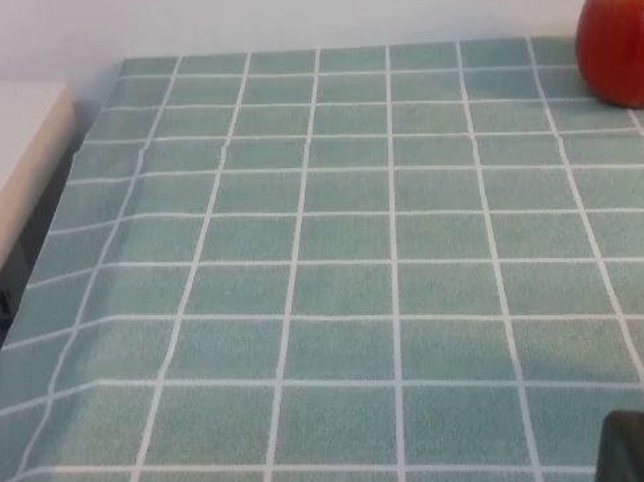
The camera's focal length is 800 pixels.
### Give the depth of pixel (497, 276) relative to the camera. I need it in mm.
about 367 millimeters

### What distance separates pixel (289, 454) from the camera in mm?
about 294 millimeters

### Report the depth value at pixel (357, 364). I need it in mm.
about 328 millimeters

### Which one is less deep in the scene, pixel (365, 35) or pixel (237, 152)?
pixel (237, 152)

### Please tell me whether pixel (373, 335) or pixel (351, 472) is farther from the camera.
pixel (373, 335)

